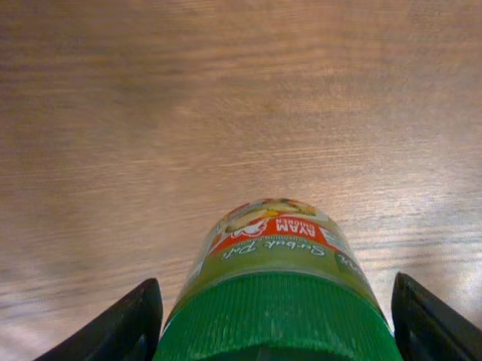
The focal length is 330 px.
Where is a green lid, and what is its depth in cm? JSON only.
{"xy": [284, 311], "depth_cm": 6.6}
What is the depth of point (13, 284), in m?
0.25
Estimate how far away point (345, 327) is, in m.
0.07
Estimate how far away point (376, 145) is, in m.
0.25
